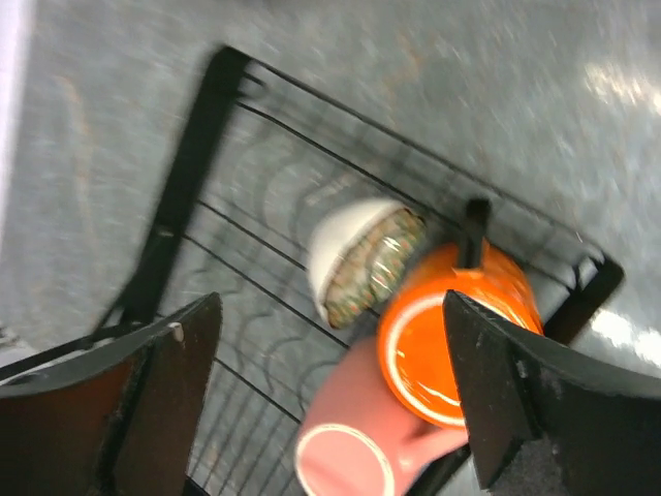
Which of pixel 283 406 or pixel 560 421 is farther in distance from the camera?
pixel 283 406

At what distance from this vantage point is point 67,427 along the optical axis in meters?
0.064

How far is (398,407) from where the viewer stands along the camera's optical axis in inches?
8.76

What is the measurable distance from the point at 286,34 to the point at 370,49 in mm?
72

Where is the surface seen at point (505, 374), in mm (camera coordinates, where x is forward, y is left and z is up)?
(95, -40, -29)

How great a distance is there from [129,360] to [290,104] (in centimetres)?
28.1

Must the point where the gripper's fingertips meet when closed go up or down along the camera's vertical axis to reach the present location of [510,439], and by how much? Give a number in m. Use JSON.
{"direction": "down", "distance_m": 0.025}

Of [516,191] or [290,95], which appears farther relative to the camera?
[290,95]

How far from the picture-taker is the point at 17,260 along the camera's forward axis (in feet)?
1.639

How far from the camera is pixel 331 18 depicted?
304mm

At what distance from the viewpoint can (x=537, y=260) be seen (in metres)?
0.278

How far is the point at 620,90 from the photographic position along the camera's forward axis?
0.807 ft

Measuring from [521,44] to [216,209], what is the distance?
0.269 m

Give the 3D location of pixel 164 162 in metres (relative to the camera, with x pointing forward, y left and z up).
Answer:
(0.386, 0.165, 0.083)

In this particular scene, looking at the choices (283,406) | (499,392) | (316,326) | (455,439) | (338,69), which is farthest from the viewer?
(283,406)

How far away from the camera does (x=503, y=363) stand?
3.77 inches

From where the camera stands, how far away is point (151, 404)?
93 mm

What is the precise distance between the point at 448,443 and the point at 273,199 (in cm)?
22.8

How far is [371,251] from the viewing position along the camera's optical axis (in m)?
0.312

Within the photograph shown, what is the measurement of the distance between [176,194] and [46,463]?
0.286m

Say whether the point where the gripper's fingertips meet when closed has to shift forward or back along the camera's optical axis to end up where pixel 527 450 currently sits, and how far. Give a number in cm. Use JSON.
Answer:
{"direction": "back", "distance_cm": 6.5}

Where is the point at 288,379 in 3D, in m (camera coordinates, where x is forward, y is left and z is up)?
(0.362, 0.043, -0.117)

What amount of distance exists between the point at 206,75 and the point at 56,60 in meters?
0.256

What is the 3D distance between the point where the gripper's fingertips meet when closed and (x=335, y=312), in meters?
0.143

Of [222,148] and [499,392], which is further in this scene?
[222,148]

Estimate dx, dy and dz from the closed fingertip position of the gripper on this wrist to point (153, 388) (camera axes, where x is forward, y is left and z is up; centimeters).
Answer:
(-5.6, 4.1, -1.4)

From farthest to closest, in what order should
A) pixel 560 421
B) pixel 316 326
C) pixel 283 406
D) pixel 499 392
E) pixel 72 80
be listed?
1. pixel 72 80
2. pixel 283 406
3. pixel 316 326
4. pixel 499 392
5. pixel 560 421
